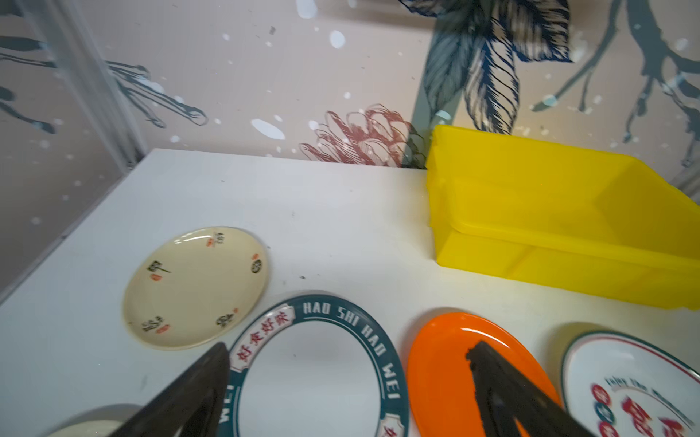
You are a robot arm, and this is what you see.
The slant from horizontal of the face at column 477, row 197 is 1°.
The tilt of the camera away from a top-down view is 45°.
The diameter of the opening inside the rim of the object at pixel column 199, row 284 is 13.9 cm.
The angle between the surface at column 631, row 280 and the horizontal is 85°.
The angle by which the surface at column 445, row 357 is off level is 4°.
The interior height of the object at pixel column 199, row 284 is 1.4 cm.
